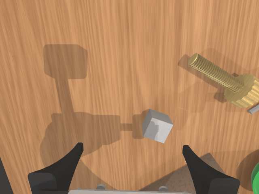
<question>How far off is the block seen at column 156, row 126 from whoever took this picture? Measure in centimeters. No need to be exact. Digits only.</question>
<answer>19</answer>
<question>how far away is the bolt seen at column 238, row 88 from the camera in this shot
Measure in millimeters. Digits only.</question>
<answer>177</answer>
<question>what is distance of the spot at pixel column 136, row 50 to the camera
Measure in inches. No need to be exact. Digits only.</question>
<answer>7</answer>
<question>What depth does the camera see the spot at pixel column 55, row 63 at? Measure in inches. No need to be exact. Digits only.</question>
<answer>8</answer>
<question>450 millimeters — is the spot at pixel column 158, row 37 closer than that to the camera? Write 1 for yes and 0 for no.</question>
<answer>1</answer>
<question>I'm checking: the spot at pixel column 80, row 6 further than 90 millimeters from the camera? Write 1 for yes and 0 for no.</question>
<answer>1</answer>
